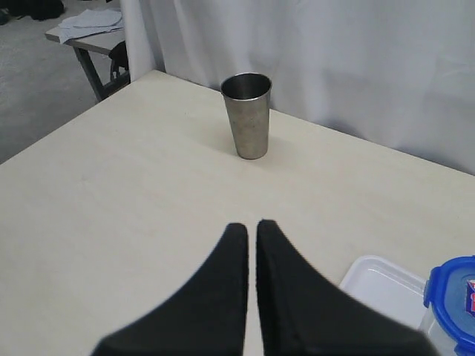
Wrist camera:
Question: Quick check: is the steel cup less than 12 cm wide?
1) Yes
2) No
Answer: 1

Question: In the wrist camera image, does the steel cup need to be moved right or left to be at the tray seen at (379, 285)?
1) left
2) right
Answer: 2

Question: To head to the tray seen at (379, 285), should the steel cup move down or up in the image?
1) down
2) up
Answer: 1

